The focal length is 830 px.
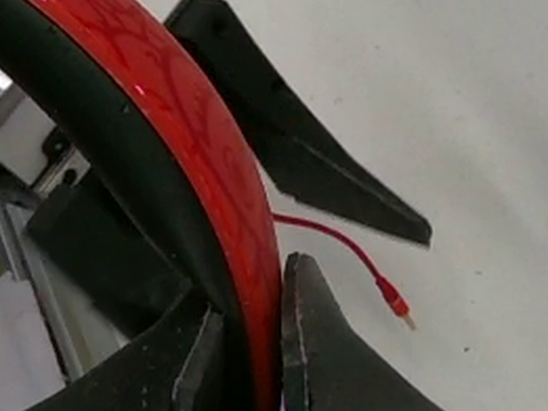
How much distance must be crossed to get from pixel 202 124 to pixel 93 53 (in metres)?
0.02

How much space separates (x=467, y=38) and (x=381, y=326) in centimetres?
19.2

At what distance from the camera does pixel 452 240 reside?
468 millimetres

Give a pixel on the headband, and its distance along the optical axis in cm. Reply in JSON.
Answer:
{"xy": [112, 61], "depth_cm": 10.5}

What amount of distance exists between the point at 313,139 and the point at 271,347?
19.5 cm

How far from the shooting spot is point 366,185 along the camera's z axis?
12.12 inches

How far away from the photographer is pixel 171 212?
0.11m

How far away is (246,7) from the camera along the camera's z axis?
1.976ft

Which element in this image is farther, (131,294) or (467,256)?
(467,256)

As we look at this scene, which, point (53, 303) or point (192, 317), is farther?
point (53, 303)

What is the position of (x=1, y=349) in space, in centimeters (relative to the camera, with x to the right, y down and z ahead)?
(-18.4, 9.7, 56.3)

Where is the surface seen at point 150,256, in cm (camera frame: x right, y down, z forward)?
(-4.1, 1.7, 27.6)

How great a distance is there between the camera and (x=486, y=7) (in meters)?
0.52

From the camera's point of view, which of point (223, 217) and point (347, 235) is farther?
point (347, 235)

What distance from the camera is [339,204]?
32.5 centimetres

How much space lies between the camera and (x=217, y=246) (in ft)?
0.36

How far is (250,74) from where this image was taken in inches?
11.92

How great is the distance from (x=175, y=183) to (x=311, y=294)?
34 millimetres
